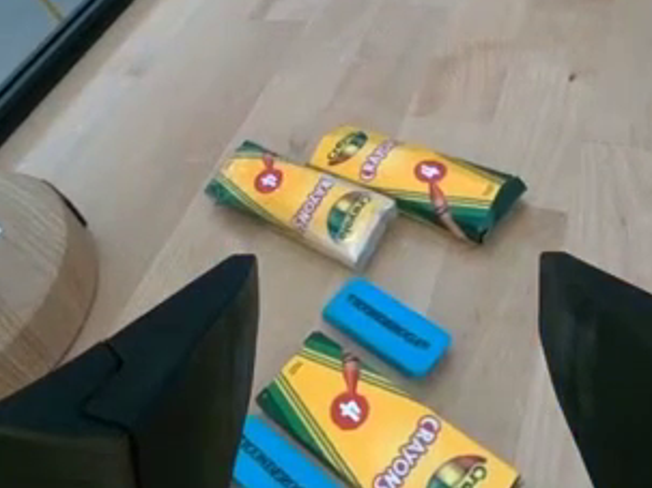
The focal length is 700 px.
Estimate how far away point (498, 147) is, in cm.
35.2
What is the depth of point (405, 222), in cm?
33.2
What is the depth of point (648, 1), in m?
0.405
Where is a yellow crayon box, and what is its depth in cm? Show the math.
Location: (435, 480)
Endpoints: (358, 486), (418, 402)
Apparent span = sqrt((418 - 358)^2 + (486 - 402)^2) = 103 px
Real span ≈ 3.6 cm
Depth = focal length * real span / apparent span = 700 * 3.6 / 103 = 24.5 cm
